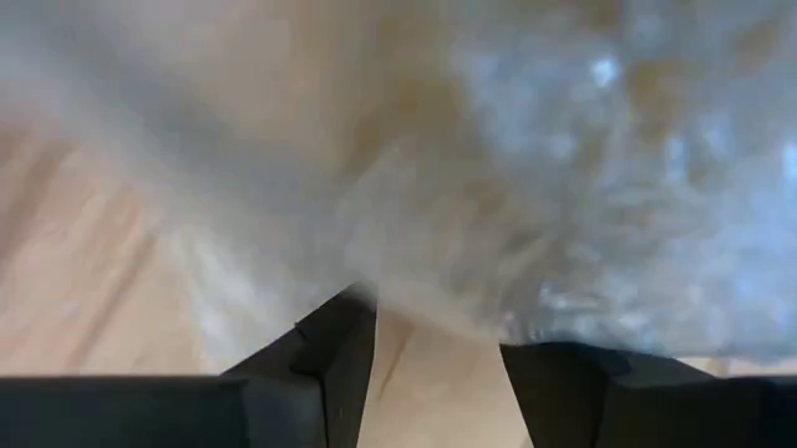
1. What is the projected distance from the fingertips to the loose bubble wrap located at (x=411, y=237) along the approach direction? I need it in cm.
Around 1.2 cm
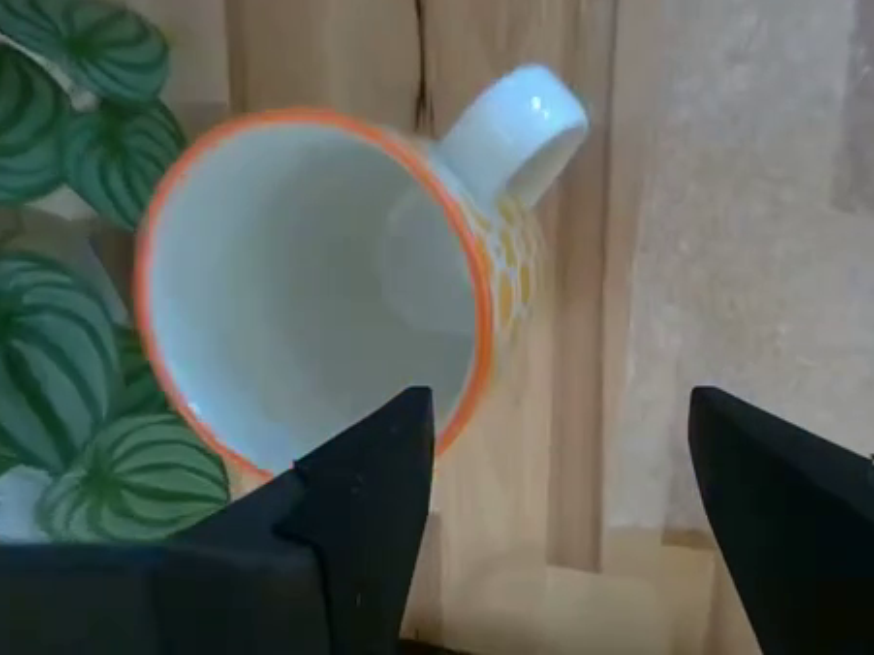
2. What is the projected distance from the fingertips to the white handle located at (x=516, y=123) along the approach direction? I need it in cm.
Around 4.3 cm
